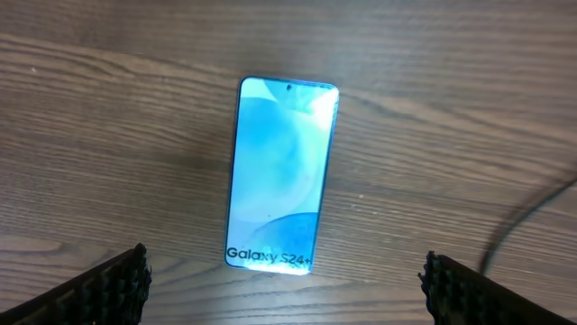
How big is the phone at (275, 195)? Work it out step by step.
True size ≈ 15.8 cm
Endpoints: (266, 271), (290, 80)
Apparent size = √((290 - 266)² + (271 - 80)²) = 193 px
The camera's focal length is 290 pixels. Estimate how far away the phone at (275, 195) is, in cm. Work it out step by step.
Distance from the camera = focal length × true size / apparent size = 290 × 15.8 / 193 = 23.7 cm
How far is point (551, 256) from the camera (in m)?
0.263
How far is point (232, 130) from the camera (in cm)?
23.5
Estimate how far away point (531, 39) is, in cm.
22.6
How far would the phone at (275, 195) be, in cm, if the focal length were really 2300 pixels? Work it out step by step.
Distance from the camera = focal length × true size / apparent size = 2300 × 15.8 / 193 = 188.3 cm
